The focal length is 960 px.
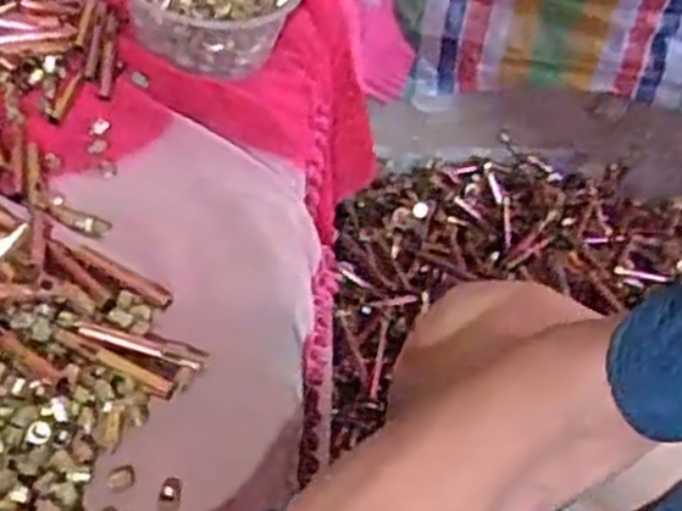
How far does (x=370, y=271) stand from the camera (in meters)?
1.17

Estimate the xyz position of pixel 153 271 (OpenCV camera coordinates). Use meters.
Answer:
(-0.133, 0.011, 0.672)

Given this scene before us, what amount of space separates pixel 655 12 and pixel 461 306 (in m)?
0.77

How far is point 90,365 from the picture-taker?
0.59 m

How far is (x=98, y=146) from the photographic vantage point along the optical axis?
0.77 meters

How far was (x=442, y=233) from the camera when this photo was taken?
1.26 m

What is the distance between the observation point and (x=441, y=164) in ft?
4.77

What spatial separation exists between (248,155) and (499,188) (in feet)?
2.03

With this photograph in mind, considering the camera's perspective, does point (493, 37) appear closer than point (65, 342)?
No

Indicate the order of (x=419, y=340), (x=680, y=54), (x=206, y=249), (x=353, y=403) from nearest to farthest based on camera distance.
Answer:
(x=419, y=340) → (x=206, y=249) → (x=353, y=403) → (x=680, y=54)

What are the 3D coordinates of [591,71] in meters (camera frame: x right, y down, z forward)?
(0.321, -0.237, 1.242)

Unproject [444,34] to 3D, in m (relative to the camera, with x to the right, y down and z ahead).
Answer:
(0.136, -0.291, 1.270)

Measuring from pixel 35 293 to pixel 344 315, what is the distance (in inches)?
20.43

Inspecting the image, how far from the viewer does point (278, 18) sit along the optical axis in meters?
0.81

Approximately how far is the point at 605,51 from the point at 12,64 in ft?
2.45

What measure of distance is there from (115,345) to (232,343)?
8.3 centimetres

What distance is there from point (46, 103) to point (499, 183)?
2.247 ft

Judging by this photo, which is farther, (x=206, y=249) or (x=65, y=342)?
(x=206, y=249)

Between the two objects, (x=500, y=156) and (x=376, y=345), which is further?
(x=500, y=156)

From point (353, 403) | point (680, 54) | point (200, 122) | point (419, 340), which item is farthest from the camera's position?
point (680, 54)

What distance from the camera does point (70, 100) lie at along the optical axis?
2.651 ft

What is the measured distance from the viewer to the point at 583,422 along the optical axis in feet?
1.36

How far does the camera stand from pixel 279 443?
0.59 meters
